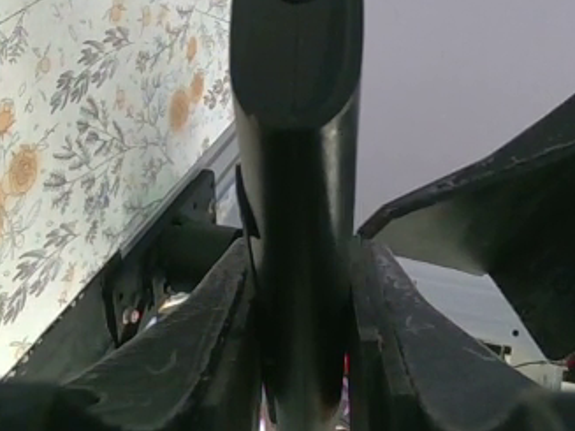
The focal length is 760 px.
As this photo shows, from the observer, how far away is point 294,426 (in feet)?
0.445

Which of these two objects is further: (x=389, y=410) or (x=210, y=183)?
(x=210, y=183)

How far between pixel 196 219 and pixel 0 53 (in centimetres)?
30.1

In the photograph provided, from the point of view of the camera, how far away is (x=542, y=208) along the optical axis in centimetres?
23.2

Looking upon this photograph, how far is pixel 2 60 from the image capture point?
0.420 metres

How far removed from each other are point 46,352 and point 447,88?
527 mm

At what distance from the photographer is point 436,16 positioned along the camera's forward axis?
804 millimetres

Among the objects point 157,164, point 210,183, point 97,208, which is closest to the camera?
point 97,208

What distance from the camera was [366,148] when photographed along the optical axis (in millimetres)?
912

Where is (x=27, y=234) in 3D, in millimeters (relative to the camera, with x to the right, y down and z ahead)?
(-158, 11, 471)

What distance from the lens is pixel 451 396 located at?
7.2 cm

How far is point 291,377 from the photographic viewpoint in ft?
0.386

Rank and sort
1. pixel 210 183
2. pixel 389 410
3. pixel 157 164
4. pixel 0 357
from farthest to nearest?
pixel 210 183 > pixel 157 164 > pixel 0 357 > pixel 389 410

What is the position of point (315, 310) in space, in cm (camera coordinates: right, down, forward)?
(0.4, 1.2, 10.0)

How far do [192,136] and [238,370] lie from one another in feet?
2.039

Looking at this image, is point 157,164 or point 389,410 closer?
point 389,410

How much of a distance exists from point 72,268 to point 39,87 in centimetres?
13.5

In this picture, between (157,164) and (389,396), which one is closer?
(389,396)

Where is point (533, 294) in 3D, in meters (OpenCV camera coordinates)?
(0.081, 0.026, 0.247)

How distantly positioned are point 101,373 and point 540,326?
0.637 ft

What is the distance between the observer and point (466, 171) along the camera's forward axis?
208mm

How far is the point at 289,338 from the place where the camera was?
0.349 ft

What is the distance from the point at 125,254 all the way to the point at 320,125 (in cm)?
54.3
